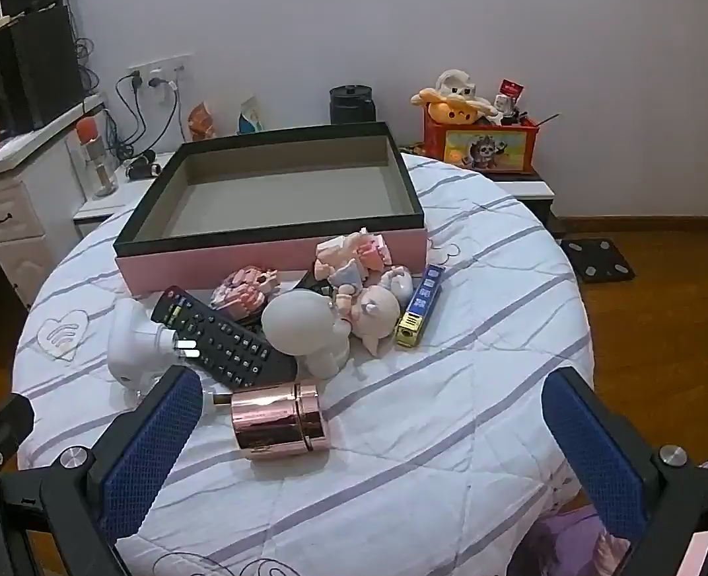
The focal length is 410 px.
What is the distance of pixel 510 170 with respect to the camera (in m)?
1.14

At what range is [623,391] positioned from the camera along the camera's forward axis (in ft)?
3.26

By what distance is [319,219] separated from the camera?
0.43 meters

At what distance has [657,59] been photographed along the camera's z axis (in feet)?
3.46

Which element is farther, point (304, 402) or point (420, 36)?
point (420, 36)

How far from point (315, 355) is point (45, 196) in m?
1.12

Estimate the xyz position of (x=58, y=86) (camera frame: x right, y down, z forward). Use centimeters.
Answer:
(-95.5, -61.1, 92.6)

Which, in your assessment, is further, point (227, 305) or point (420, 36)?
point (420, 36)

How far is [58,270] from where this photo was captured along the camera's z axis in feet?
1.29

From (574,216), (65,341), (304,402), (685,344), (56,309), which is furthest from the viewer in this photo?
(574,216)

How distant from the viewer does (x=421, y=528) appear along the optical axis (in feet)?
0.65

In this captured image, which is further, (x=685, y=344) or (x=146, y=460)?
(x=685, y=344)

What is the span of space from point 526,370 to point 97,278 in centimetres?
41.6

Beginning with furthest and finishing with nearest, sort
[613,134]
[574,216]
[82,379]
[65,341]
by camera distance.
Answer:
[574,216] → [613,134] → [65,341] → [82,379]

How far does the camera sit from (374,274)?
0.33m

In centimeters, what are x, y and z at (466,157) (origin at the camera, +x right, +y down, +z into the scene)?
(32.8, -37.6, 111.4)

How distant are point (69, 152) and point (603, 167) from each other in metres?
1.95

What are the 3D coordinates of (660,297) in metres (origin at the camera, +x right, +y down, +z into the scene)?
(1.180, 0.063, 1.252)

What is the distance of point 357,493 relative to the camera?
214 millimetres

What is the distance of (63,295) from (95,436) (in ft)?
0.63

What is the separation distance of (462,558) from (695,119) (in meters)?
1.94

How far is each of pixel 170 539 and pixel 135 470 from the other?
17.3 centimetres

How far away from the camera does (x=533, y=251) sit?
36.8cm
